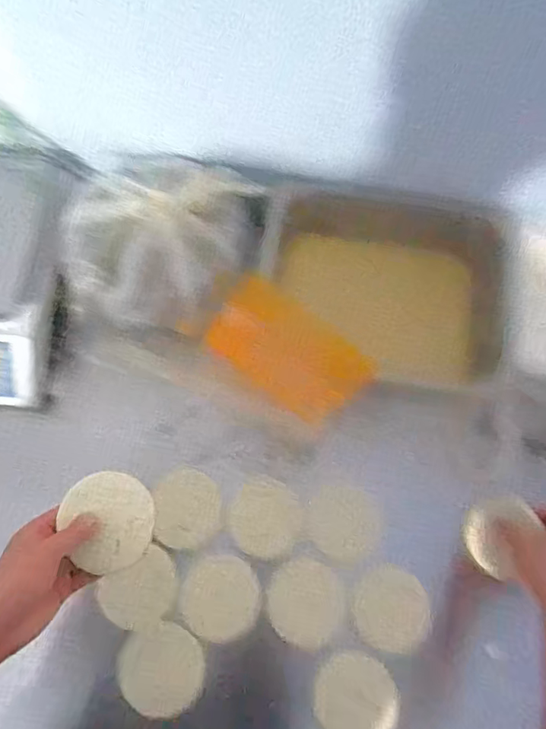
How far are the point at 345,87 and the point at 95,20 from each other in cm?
31.1

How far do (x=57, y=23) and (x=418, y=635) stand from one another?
2.713ft

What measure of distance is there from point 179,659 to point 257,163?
2.130ft

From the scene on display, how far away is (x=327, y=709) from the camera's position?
0.596 m

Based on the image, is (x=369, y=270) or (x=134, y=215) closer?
(x=134, y=215)

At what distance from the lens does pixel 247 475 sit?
68.2 centimetres

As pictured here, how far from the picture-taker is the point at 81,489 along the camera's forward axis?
51.2cm

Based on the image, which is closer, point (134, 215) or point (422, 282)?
point (134, 215)

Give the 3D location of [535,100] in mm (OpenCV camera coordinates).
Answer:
(321, -322, 634)

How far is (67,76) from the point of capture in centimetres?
63.7

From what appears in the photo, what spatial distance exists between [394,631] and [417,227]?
0.517m

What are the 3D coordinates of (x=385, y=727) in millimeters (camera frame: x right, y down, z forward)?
(125, 405, 580)

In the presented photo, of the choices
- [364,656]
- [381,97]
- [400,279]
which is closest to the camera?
[364,656]

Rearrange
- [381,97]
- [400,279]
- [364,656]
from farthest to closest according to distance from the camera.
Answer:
1. [400,279]
2. [381,97]
3. [364,656]

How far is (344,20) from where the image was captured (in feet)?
2.072

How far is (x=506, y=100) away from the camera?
2.107 ft

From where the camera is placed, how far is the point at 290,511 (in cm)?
66.8

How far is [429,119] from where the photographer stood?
67.5cm

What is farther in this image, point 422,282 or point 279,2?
point 422,282

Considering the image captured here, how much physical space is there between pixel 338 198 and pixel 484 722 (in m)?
0.673

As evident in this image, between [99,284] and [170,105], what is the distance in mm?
261

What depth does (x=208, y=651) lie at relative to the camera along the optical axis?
624 millimetres

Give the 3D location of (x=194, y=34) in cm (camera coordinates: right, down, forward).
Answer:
(-9.7, -40.7, 64.2)
